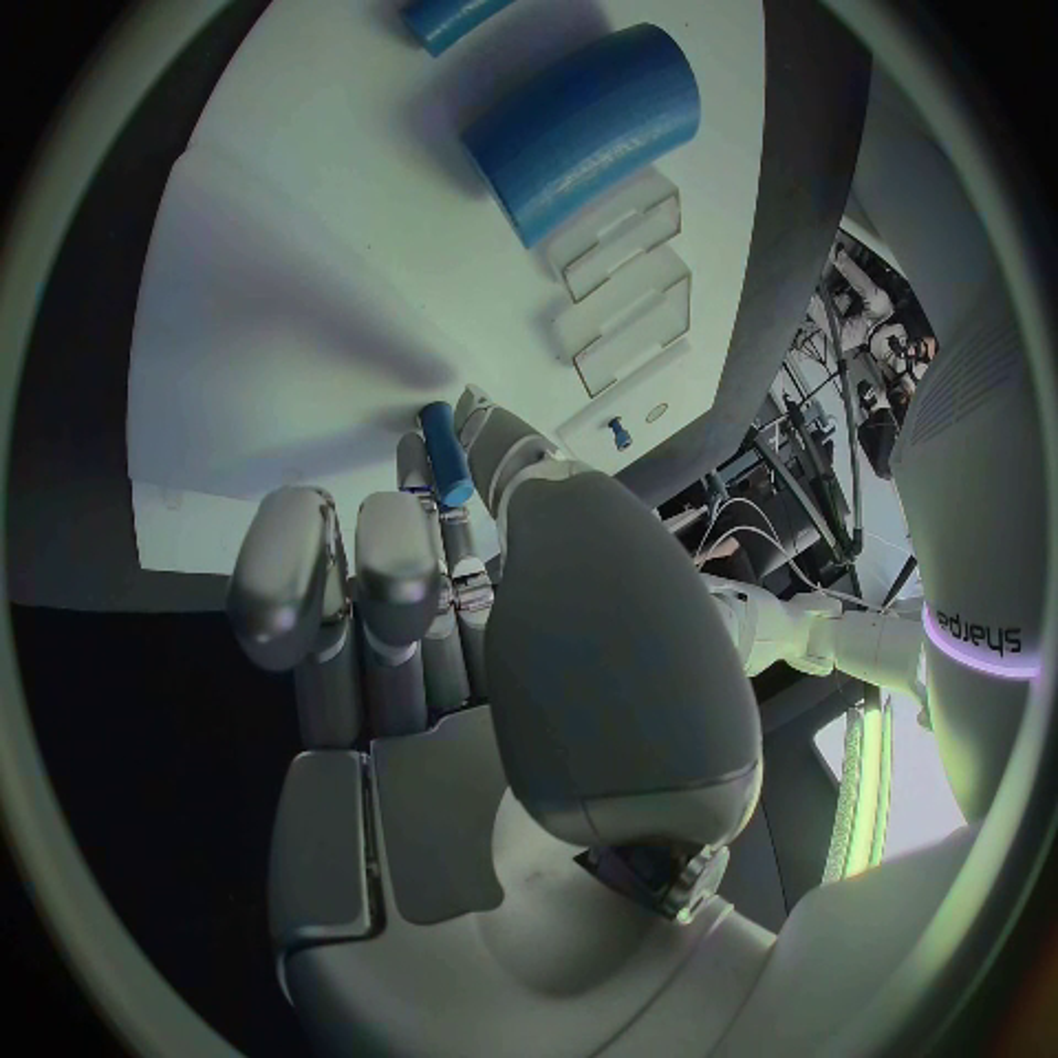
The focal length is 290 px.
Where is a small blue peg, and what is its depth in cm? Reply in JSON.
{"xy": [446, 452], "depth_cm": 11.8}
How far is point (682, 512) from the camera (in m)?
1.59
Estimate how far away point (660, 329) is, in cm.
13.2
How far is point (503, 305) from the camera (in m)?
0.11
